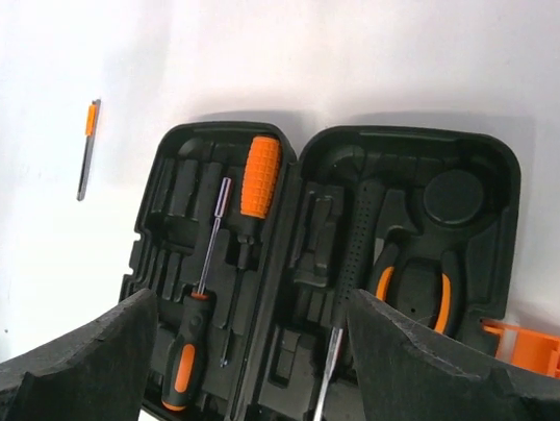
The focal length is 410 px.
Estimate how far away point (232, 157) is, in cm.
34.5
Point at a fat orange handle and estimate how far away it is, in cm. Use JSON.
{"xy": [263, 162], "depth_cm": 31.0}
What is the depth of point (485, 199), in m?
0.243
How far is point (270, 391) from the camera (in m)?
0.293
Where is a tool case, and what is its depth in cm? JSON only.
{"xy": [423, 200], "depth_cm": 26.0}
